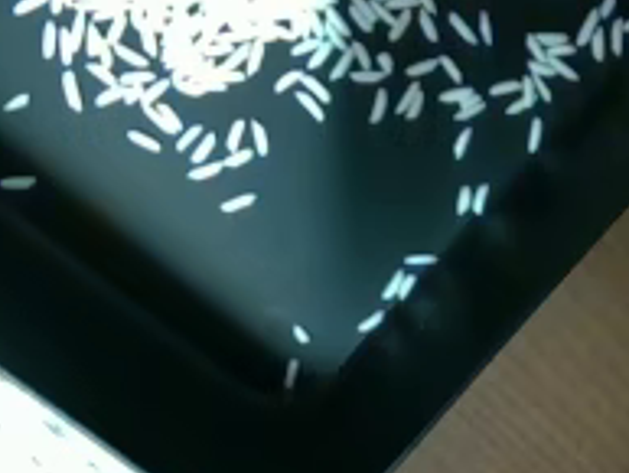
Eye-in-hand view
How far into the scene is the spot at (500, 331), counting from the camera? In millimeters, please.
183
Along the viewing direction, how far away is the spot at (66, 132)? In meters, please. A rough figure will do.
0.21
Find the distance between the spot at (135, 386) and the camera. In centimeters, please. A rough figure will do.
20
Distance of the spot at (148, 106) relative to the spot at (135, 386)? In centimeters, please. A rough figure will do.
5
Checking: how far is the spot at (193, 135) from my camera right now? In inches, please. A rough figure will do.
8
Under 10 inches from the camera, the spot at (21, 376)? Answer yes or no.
yes
